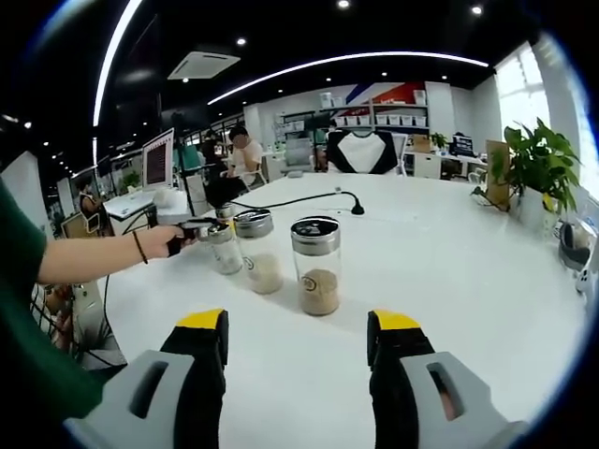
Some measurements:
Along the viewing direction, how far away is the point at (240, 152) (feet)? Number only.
6.8
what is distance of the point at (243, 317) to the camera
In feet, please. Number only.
0.8
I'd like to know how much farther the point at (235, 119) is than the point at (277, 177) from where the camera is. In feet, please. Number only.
7.6
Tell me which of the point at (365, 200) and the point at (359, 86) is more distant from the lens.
point at (359, 86)
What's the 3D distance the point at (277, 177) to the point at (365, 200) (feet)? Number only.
9.8
